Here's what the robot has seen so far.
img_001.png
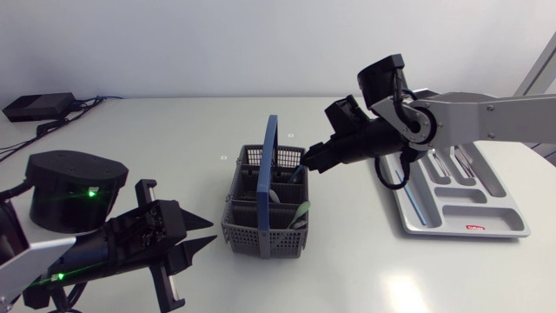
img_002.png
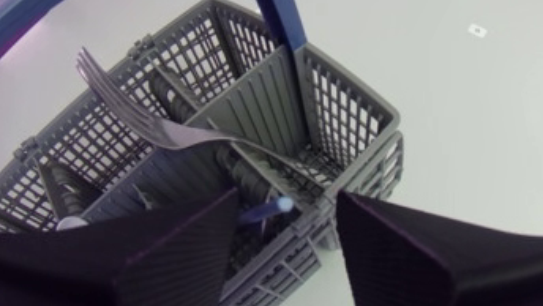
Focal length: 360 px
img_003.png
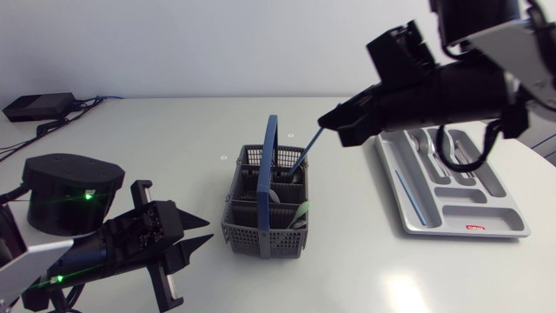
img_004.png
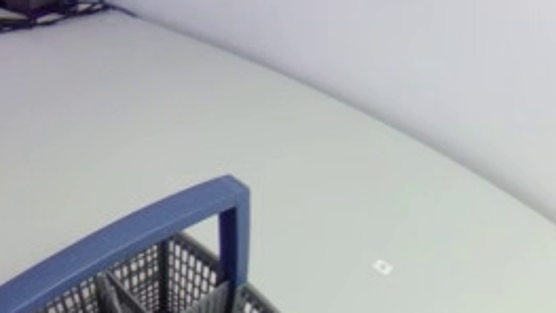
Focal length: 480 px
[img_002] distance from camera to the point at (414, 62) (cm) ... 30.2
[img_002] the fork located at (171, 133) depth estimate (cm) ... 15.4
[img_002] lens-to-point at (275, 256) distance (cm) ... 14.5
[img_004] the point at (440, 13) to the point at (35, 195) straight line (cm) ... 58.0
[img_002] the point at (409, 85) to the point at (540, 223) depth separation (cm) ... 8.0
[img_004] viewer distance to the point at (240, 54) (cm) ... 86.6
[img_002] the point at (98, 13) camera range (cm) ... 45.2
